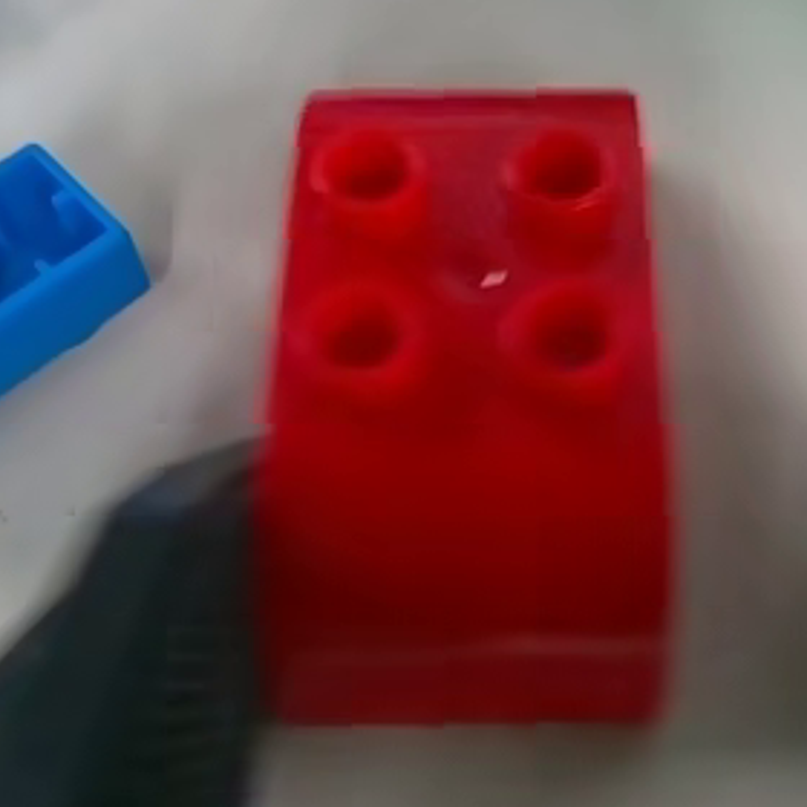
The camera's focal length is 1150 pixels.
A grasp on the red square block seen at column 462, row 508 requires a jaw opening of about 1.2 inches.
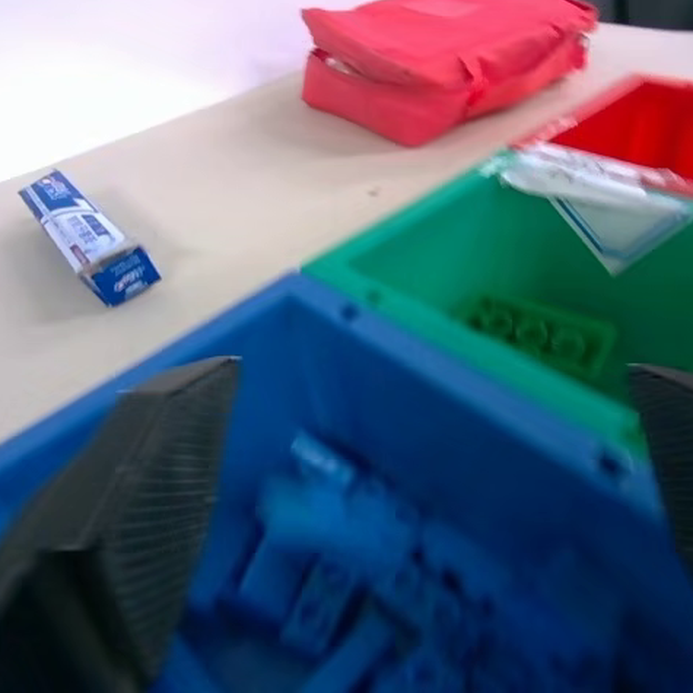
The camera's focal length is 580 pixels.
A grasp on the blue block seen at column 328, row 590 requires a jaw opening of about 0.6 inches.
